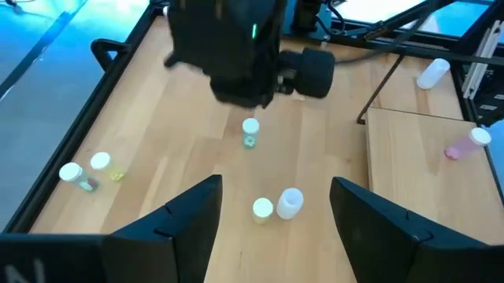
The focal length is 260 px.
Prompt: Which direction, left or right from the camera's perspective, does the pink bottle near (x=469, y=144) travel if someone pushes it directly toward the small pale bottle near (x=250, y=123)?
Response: Left

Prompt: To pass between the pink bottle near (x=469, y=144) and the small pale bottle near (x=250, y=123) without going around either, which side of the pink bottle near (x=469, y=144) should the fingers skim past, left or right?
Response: Left

